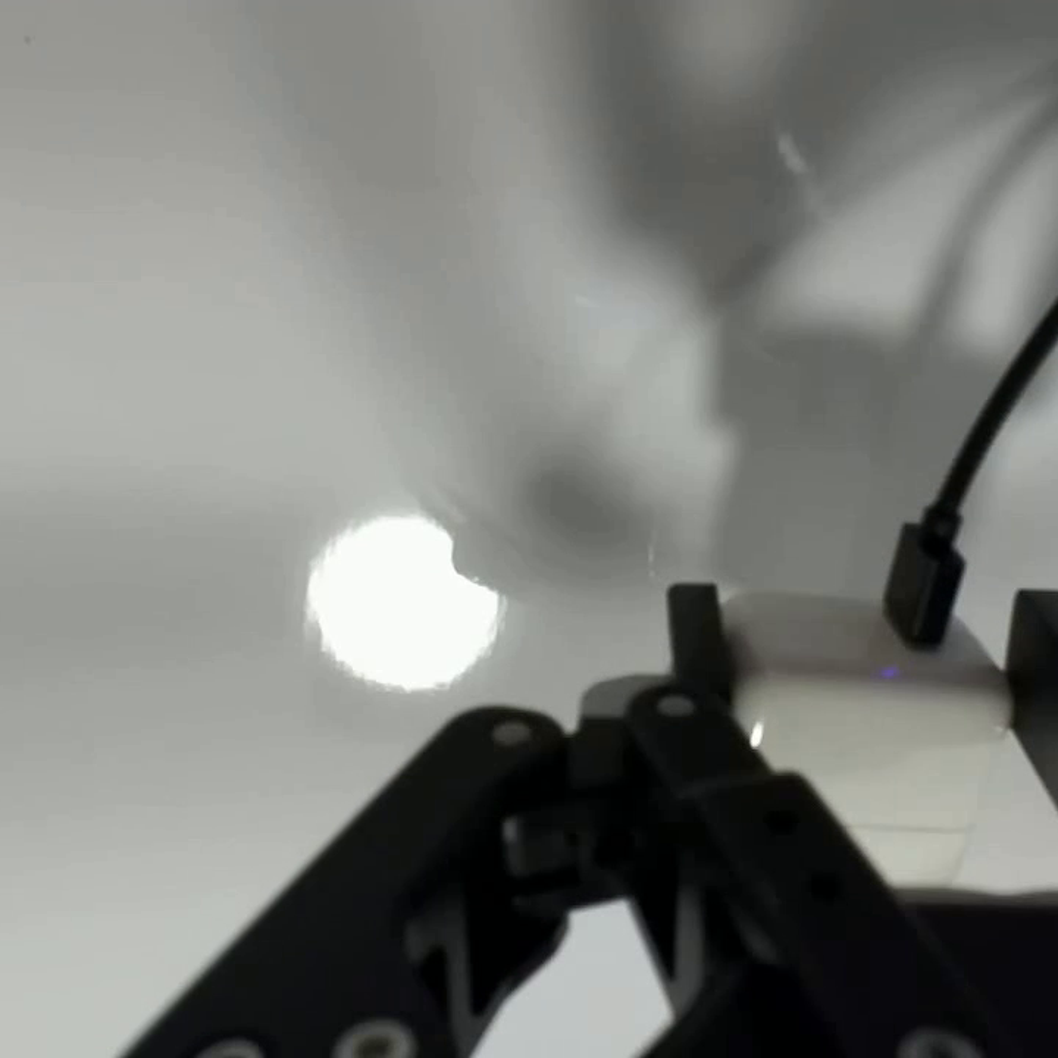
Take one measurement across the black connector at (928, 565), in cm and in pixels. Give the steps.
Physical size ~ 2.1 cm
Endpoints: (908, 643), (942, 515)
Size in pixels = sqrt((942 - 908)**2 + (643 - 515)**2) = 132 px
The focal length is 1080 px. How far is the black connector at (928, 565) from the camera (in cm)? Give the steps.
Depth = focal length * physical size / size in pixels = 1080 * 2.1 / 132 = 17.2 cm
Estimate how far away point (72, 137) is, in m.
0.173
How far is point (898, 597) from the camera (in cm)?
17.3
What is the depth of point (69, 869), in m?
0.241
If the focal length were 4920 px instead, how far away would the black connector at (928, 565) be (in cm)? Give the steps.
Depth = focal length * physical size / size in pixels = 4920 * 2.1 / 132 = 78.3 cm
